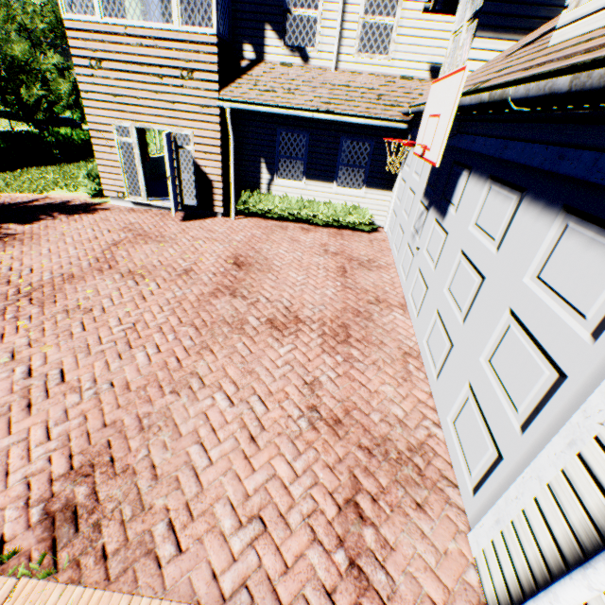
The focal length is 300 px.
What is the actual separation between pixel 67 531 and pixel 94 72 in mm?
10850

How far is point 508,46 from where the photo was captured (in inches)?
205

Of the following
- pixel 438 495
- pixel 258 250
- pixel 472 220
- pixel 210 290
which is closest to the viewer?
pixel 438 495

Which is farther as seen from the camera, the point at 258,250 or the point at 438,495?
the point at 258,250

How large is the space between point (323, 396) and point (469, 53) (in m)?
6.37

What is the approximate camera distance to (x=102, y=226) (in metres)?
8.62

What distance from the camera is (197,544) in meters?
2.55

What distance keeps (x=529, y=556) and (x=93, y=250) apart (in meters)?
8.78

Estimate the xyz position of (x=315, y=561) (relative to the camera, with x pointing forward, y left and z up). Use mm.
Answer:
(2521, -106, -2163)

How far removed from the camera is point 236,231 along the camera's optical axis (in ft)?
30.0

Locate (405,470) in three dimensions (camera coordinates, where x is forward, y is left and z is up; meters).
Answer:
(3.26, -1.10, -1.81)

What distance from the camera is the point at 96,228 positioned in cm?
847

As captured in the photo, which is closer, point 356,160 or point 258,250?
point 258,250

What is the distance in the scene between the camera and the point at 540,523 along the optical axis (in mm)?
1945

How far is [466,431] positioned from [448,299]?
1.71 meters

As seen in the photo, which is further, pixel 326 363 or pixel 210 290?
pixel 210 290

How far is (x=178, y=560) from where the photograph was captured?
2.46 metres

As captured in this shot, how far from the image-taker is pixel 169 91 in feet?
27.4

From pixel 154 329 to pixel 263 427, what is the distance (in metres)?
2.58

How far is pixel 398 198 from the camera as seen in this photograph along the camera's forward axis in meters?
8.84

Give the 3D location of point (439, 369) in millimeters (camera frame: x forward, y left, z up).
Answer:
(4016, -1813, -885)

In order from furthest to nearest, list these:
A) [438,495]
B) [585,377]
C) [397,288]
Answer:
[397,288] → [438,495] → [585,377]

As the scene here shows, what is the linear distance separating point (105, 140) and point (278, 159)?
531 cm
